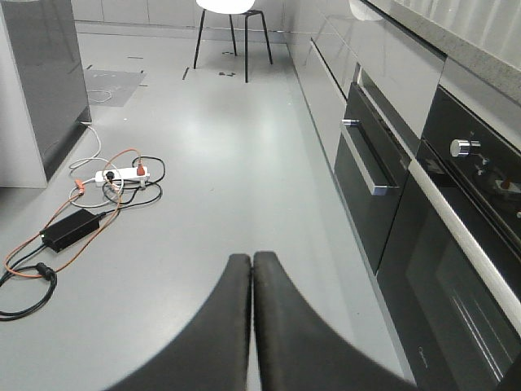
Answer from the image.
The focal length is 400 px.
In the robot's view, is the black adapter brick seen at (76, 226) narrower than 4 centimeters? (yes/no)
no
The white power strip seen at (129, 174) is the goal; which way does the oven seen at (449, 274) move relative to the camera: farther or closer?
farther
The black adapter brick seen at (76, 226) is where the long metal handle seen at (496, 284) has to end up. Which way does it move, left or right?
left
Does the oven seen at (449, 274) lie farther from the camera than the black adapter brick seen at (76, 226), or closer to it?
closer
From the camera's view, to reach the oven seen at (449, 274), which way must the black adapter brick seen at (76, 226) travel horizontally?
right
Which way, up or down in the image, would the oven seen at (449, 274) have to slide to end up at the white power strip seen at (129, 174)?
up
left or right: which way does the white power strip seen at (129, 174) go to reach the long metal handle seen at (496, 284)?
right
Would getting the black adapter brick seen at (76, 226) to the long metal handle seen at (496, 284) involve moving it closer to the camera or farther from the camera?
closer
